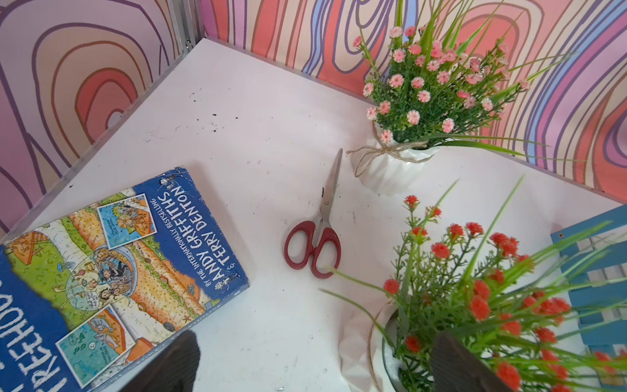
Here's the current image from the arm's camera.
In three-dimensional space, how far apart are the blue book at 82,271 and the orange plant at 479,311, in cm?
28.2
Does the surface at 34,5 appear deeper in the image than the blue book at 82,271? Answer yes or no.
yes
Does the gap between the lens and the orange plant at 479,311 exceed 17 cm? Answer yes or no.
no
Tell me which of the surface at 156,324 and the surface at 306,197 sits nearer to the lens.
surface at 156,324
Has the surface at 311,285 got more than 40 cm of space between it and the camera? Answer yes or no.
no
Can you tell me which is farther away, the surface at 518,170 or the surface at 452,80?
surface at 518,170
